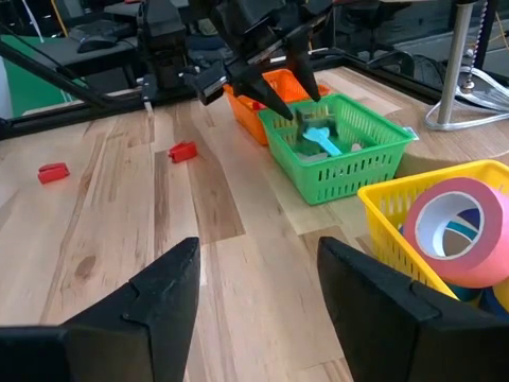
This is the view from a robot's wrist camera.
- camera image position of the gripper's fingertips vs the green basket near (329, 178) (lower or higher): lower
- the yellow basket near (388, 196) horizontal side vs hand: right
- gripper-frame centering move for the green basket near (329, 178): right 8.0 cm / down 4.7 cm
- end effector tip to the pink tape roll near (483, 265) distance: 14.0 cm
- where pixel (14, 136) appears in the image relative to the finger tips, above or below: above
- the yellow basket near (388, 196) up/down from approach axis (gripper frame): down 4.1 cm
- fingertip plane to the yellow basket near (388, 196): 14.9 cm
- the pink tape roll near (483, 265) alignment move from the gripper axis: right 12.0 cm / down 4.3 cm
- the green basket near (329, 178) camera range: 32.2 cm
